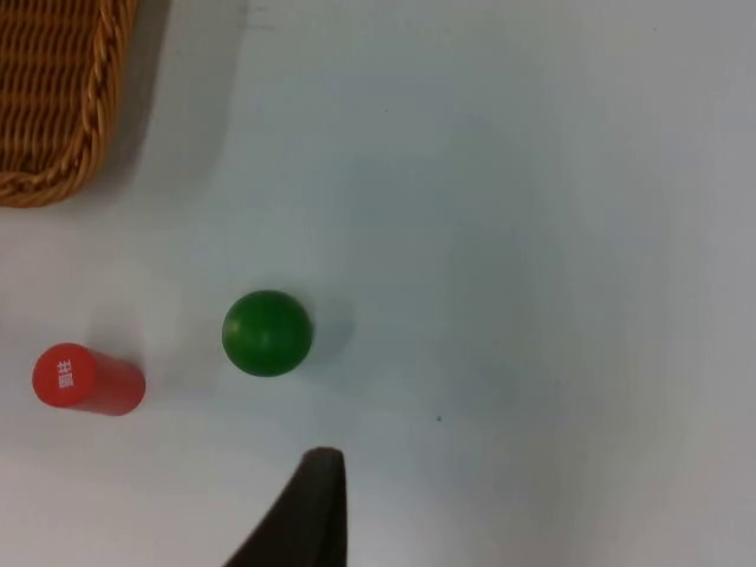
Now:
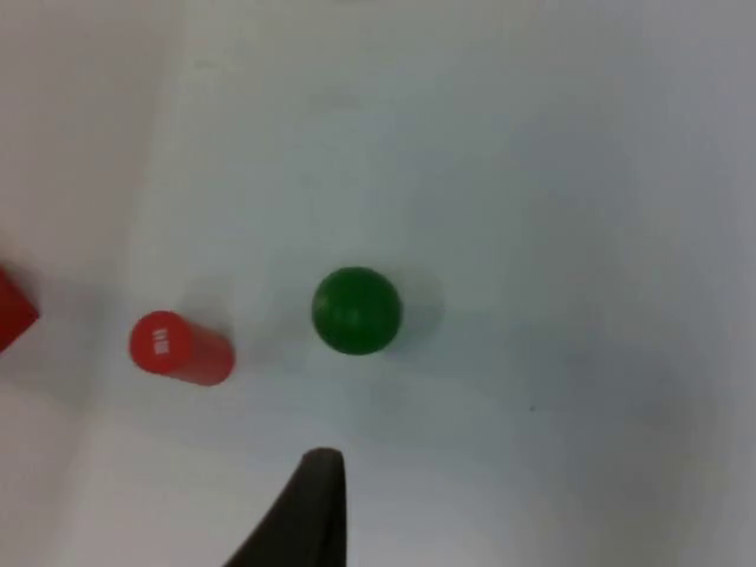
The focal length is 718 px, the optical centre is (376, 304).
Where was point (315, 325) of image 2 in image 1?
[226, 349]
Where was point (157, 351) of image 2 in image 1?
[62, 384]
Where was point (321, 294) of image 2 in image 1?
[232, 319]
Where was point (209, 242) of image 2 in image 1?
[114, 270]
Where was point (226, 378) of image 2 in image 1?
[135, 407]
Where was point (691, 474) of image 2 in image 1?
[590, 473]
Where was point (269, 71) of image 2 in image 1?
[171, 97]
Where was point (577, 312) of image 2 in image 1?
[479, 325]
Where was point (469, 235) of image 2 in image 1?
[375, 255]
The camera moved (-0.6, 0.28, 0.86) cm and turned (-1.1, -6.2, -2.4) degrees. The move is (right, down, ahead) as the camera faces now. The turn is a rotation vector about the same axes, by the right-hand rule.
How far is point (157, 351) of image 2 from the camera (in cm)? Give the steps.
Match in image 1: (62, 384)
Lens distortion: small
With the camera's turn undone = (62, 384) rotated by (1.1, 6.2, 2.4) degrees = (149, 356)
Shift in x = 149 - 157 = -8 px, too small to triangulate
Depth: about 32.0 cm
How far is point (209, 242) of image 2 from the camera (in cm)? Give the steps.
Match in image 1: (114, 270)
Lens distortion: small
With the camera's turn undone = (114, 270) rotated by (1.1, 6.2, 2.4) degrees = (201, 248)
Shift in x = 201 - 209 = -8 px, too small to triangulate
Depth: about 39.4 cm
